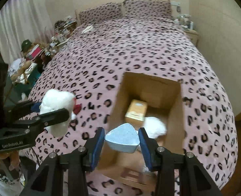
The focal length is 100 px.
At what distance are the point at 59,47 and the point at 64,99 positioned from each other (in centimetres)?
200.4

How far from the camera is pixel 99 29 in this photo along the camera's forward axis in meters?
1.042

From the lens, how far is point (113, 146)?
0.351ft

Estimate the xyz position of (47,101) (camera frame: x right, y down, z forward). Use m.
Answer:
(-0.112, 0.004, 0.126)

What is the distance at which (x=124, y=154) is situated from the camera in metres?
0.288

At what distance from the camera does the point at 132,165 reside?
264mm

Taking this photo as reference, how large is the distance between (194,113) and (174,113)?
0.163 m

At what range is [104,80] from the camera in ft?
1.550

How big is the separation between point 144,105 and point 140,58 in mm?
334

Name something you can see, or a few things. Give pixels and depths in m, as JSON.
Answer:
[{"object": "pale blue rounded-triangle case", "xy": [122, 140], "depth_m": 0.107}, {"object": "tan carton", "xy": [137, 112], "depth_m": 0.276}, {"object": "open cardboard box", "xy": [175, 94], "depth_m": 0.229}]

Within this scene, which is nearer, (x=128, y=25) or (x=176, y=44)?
(x=176, y=44)

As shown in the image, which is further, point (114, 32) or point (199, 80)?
point (114, 32)

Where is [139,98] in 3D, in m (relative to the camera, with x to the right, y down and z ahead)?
(0.058, 0.002, 0.315)

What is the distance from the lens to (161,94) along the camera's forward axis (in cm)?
25.5

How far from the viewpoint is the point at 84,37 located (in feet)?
3.305

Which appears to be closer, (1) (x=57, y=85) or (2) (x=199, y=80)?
(2) (x=199, y=80)

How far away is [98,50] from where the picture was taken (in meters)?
0.664

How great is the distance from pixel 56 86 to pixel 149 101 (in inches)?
21.86
